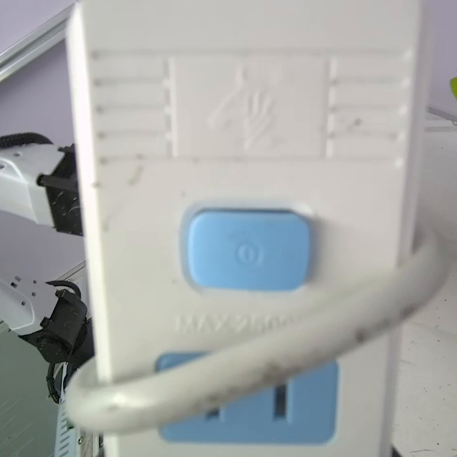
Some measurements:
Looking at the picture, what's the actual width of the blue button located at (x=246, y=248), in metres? Roughly 0.013 metres.
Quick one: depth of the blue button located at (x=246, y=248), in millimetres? Roughly 54 millimetres.
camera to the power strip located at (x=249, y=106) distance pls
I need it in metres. Roughly 0.051 metres.
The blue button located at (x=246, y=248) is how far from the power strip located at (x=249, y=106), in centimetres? Roughly 2.1 centimetres.
